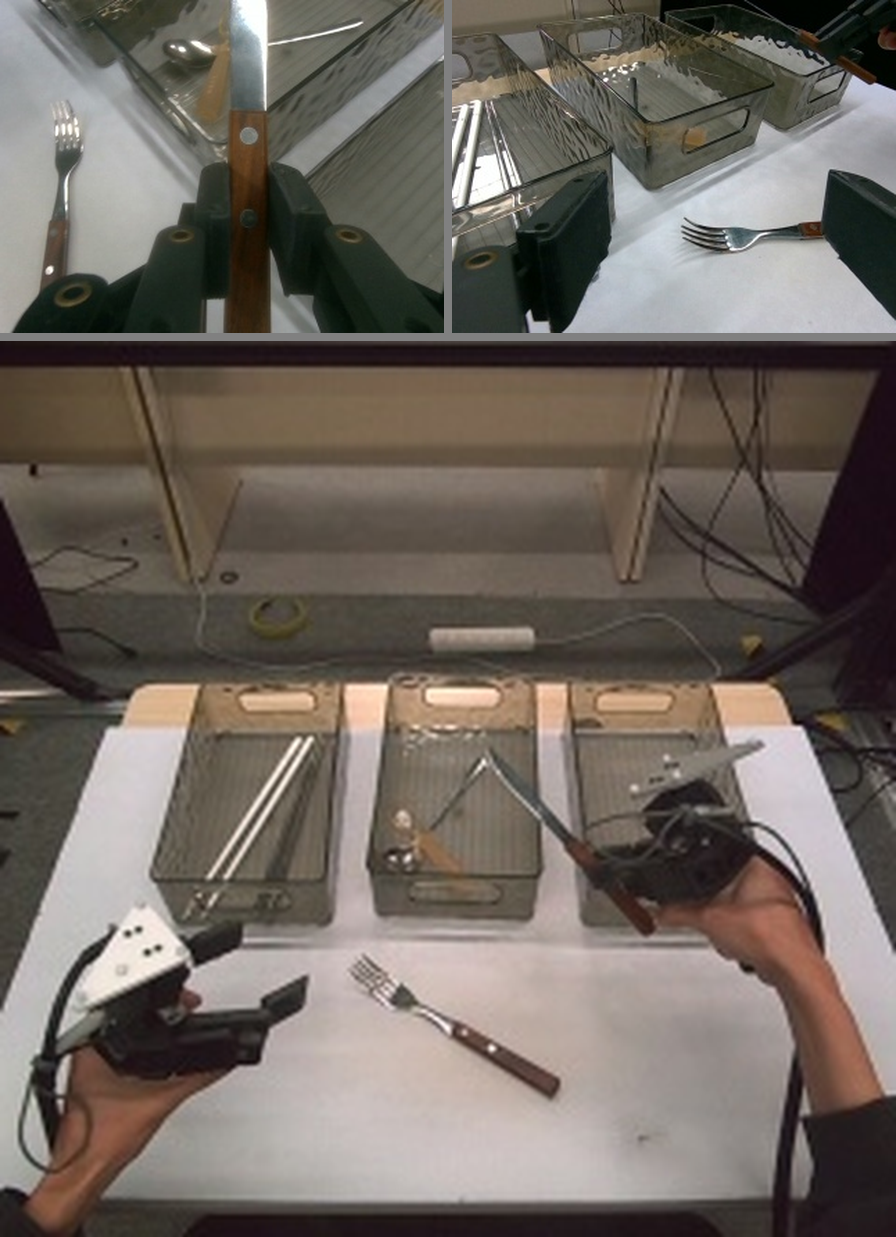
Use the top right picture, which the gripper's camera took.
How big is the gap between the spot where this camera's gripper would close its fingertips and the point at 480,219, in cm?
13.7

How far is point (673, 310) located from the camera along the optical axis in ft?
0.662

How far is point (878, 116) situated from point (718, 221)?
1.090 feet

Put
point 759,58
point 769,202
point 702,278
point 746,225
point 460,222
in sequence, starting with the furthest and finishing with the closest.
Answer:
point 759,58 > point 769,202 > point 746,225 > point 702,278 > point 460,222

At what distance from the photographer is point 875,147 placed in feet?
1.186

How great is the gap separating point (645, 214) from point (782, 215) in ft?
0.407

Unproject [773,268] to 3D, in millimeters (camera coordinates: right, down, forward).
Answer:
(77, 79, 228)

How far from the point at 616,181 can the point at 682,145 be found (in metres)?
0.075

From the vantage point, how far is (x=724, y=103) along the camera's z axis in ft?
0.869

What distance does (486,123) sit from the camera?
343 millimetres

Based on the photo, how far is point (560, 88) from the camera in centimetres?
39.0

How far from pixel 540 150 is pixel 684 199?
15.6 cm

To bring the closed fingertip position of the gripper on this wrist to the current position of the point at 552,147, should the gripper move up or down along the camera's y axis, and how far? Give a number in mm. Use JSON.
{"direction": "up", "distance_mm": 27}

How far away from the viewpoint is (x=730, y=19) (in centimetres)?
55.2

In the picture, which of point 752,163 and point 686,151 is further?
point 752,163

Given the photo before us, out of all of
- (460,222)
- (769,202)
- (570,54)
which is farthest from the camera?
(570,54)

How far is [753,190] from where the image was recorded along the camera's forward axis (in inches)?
11.49

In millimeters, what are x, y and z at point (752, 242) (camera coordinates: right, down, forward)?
(65, 62, 245)

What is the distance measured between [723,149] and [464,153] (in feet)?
0.834

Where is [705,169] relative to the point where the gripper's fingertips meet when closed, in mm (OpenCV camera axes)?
(16, -4, 198)

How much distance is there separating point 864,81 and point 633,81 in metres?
0.285

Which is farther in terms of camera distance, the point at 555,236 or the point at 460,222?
the point at 460,222

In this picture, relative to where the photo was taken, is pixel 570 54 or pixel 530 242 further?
pixel 570 54

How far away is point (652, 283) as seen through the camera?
0.708ft

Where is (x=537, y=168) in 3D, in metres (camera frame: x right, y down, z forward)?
(-0.129, 0.002, 0.294)

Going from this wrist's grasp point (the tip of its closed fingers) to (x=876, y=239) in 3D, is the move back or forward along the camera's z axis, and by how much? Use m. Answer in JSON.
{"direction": "back", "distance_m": 0.042}

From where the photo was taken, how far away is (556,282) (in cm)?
6.7
